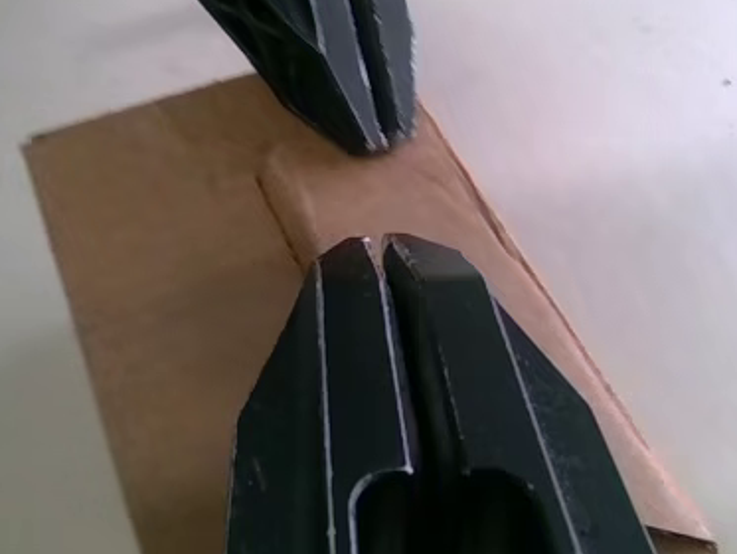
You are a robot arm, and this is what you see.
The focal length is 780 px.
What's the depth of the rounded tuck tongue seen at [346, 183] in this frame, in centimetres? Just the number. 12.2
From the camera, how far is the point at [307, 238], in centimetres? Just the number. 11.6
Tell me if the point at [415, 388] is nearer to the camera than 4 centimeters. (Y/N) N
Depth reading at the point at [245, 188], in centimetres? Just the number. 12.1
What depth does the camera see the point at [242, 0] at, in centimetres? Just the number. 11.6
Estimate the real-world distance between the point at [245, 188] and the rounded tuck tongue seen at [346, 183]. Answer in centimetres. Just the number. 1.6
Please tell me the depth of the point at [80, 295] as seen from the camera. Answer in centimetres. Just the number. 11.3
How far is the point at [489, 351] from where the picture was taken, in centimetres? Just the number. 7.2
